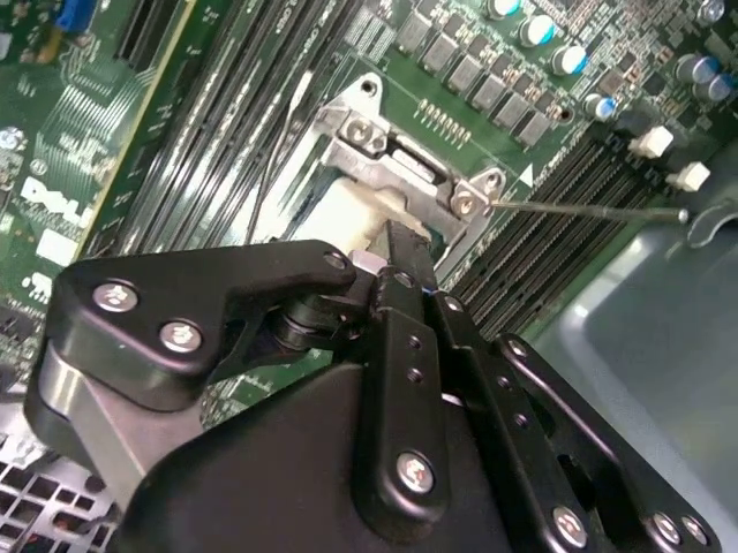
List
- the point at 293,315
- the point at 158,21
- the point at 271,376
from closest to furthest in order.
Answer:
the point at 293,315, the point at 158,21, the point at 271,376

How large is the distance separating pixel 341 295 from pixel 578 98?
0.374 ft

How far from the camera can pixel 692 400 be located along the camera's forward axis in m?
0.137

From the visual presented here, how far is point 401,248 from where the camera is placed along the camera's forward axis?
0.147 m

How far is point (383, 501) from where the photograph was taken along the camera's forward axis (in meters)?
0.058

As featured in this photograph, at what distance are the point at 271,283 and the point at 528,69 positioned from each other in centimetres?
12.0

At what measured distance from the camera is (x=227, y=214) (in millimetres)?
171

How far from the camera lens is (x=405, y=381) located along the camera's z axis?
0.263 ft

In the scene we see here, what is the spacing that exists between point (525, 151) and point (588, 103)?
0.085ft

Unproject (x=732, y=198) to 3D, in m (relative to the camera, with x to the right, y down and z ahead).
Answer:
(0.127, -0.026, 0.157)

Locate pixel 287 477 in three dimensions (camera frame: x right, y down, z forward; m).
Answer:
(-0.011, 0.027, 0.061)

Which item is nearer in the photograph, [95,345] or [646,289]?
[95,345]

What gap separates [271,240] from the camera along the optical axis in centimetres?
17.7

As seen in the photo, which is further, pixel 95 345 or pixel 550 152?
pixel 550 152

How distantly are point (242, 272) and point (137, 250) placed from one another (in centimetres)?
10.6

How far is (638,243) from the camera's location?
0.184 metres

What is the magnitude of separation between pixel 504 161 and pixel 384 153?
4.5 cm

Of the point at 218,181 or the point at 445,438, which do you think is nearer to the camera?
the point at 445,438

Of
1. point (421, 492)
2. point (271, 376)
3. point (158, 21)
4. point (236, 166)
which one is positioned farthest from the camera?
point (271, 376)

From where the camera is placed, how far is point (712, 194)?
0.165m

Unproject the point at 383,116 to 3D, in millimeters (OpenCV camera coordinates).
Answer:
(6, -55, 159)

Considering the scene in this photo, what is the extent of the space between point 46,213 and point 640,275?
23.1 centimetres

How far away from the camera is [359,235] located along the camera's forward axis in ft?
0.558
